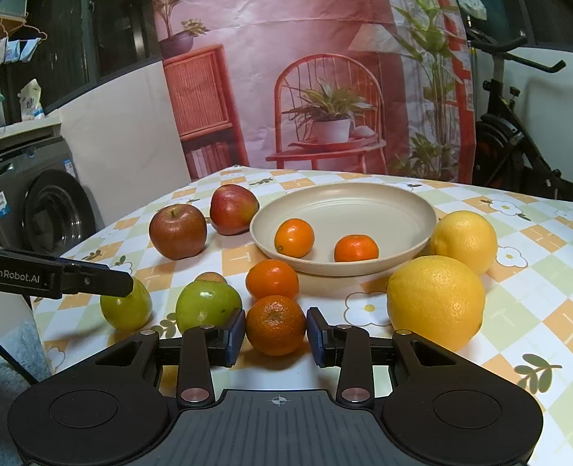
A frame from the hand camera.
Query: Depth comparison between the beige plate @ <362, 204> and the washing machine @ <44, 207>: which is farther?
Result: The washing machine is more distant.
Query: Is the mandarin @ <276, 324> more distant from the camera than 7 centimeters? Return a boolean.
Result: true
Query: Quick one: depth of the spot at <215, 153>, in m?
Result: I'd say 0.896 meters.
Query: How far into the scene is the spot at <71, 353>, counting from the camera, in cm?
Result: It's roughly 17.3 centimeters from the lens.
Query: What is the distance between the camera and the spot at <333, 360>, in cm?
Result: Roughly 9.5 centimeters.
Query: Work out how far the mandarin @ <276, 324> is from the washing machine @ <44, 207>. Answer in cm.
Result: The distance is about 129.9 centimeters.
